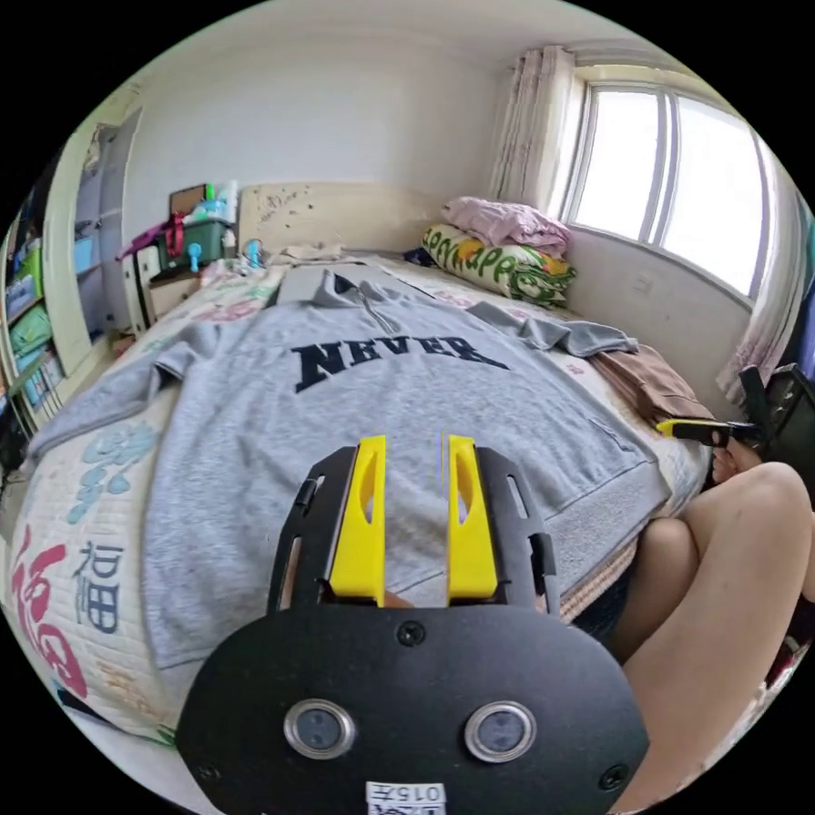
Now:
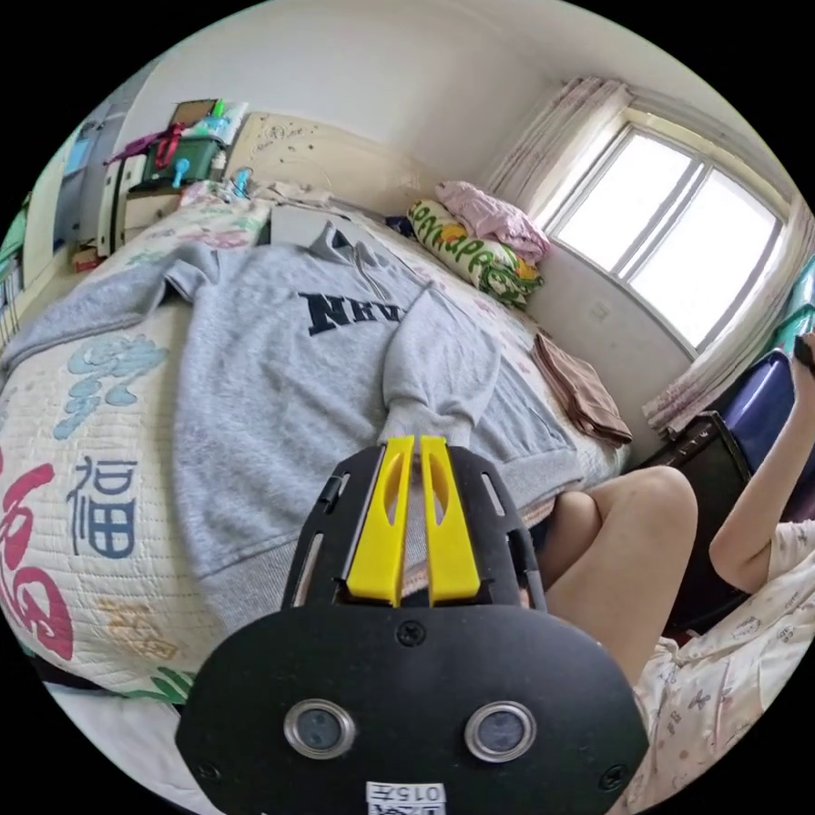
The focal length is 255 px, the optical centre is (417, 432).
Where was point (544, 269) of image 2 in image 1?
[572, 258]
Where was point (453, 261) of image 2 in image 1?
[477, 277]
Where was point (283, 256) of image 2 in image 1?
[284, 314]
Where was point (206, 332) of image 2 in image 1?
[190, 412]
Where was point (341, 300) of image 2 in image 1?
[337, 346]
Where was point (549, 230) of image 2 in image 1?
[565, 217]
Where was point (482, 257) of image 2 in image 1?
[504, 264]
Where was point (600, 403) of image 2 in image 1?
[672, 390]
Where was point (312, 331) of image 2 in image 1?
[299, 388]
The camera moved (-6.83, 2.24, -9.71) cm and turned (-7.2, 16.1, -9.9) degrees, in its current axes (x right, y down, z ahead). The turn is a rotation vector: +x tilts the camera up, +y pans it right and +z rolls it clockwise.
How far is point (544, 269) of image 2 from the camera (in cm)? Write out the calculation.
Match in image 1: (572, 258)
Lens distortion: too large to triangulate
Estimated depth ≈ 149.5 cm
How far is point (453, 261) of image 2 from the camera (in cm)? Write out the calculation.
Match in image 1: (477, 277)
Lens distortion: too large to triangulate
Estimated depth ≈ 137.0 cm
